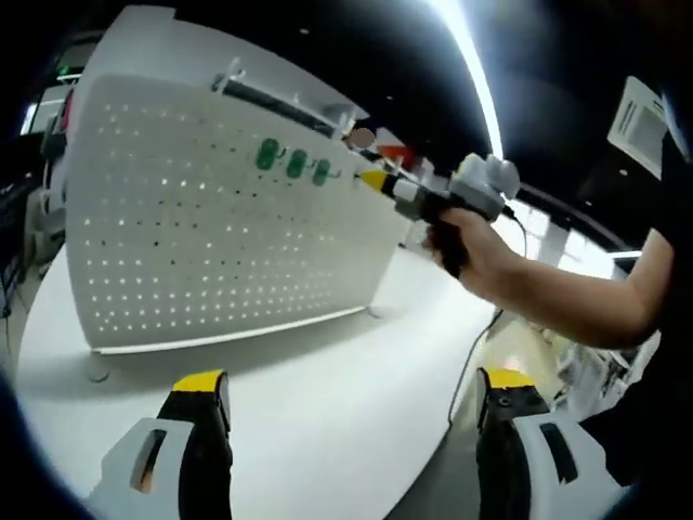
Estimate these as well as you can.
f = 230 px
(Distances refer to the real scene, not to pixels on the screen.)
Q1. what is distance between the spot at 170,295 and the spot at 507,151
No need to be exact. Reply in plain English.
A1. Straight-line distance, the spot at 170,295 to the spot at 507,151: 435 cm.

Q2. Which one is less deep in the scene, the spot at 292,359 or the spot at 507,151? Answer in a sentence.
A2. Of the spot at 292,359 and the spot at 507,151, the lower depth value goes to the spot at 292,359.

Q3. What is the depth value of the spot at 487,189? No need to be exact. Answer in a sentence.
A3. In camera coordinates, the spot at 487,189 has a depth of 21 cm.

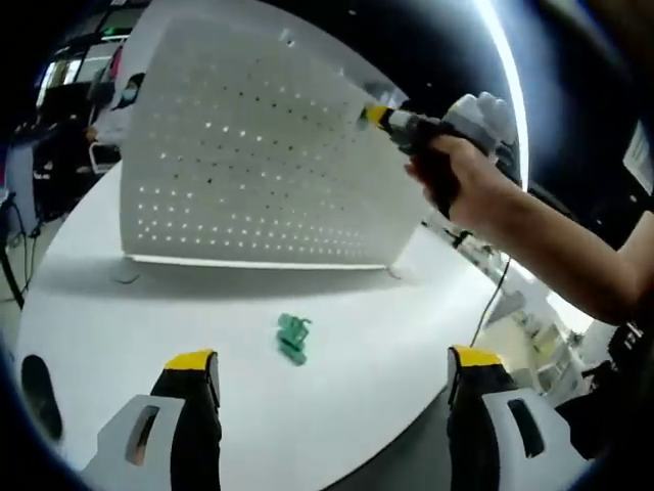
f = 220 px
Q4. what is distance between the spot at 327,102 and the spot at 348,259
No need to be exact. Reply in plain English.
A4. Straight-line distance, the spot at 327,102 to the spot at 348,259: 37 cm.

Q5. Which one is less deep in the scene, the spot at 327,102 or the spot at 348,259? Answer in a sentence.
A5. Of the spot at 327,102 and the spot at 348,259, the lower depth value goes to the spot at 327,102.

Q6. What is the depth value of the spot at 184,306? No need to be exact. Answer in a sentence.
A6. In camera coordinates, the spot at 184,306 has a depth of 25 cm.

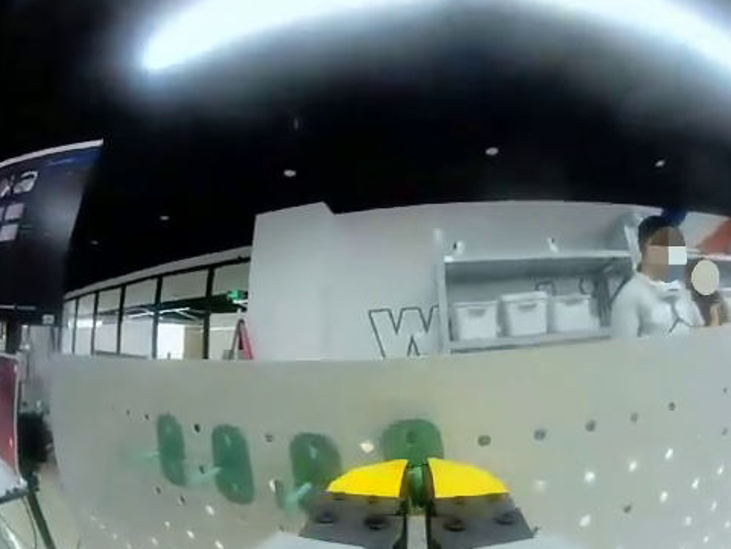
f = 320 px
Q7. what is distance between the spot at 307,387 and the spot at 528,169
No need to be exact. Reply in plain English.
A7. Straight-line distance, the spot at 307,387 to the spot at 528,169: 281 cm.

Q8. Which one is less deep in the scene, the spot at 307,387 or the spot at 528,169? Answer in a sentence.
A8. Of the spot at 307,387 and the spot at 528,169, the lower depth value goes to the spot at 307,387.

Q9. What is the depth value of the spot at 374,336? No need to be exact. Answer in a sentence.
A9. In camera coordinates, the spot at 374,336 has a depth of 261 cm.

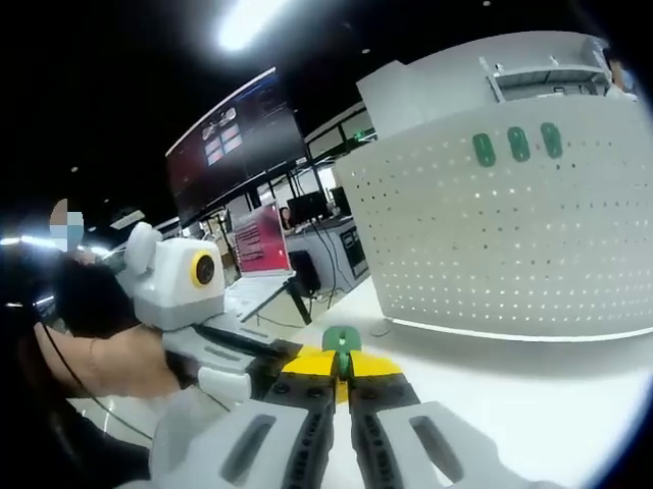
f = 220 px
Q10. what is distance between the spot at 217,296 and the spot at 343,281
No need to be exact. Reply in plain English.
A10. Straight-line distance, the spot at 217,296 to the spot at 343,281: 245 cm.

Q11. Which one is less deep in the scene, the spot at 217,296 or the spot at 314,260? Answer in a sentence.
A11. Of the spot at 217,296 and the spot at 314,260, the lower depth value goes to the spot at 217,296.

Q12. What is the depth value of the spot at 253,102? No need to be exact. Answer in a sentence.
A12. In camera coordinates, the spot at 253,102 has a depth of 51 cm.

